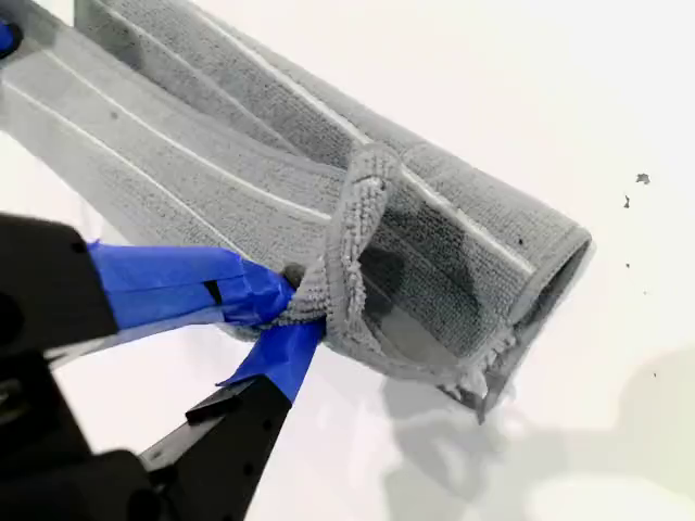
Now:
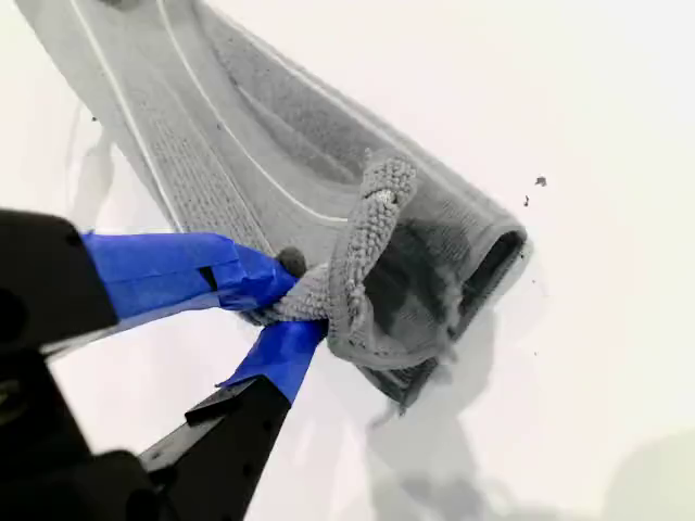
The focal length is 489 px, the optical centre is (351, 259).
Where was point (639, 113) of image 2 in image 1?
out of view
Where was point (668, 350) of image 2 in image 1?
out of view
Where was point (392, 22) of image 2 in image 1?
out of view
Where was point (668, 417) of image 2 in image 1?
out of view
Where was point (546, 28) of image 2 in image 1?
out of view
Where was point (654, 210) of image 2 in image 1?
out of view
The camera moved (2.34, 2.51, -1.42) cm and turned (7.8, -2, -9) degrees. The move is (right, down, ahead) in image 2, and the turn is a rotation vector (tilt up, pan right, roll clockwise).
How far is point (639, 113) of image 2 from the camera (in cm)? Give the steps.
Match in image 1: out of view, so can't triangulate
Depth by eye ≈ 16.7 cm
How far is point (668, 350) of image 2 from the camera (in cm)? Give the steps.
Match in image 1: out of view, so can't triangulate
Depth by eye ≈ 15.6 cm
